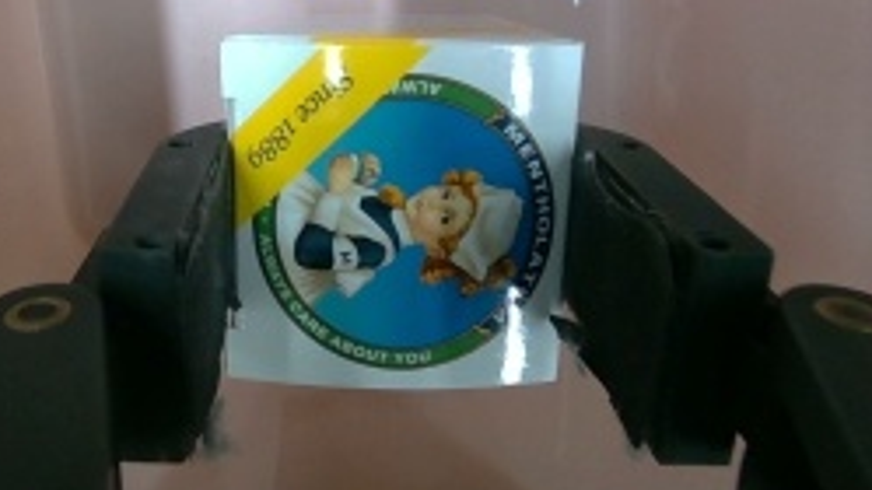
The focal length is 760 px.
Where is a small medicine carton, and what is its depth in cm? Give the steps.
Pixel: (404, 127)
Endpoints: (400, 29), (400, 386)
Apparent size = 386 - 29 = 357 px
Physical size: about 4.4 cm
Depth = focal length * physical size / apparent size = 760 * 4.4 / 357 = 9.4 cm
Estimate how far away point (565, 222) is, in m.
0.093
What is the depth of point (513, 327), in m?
0.094
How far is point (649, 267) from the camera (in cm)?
7.5
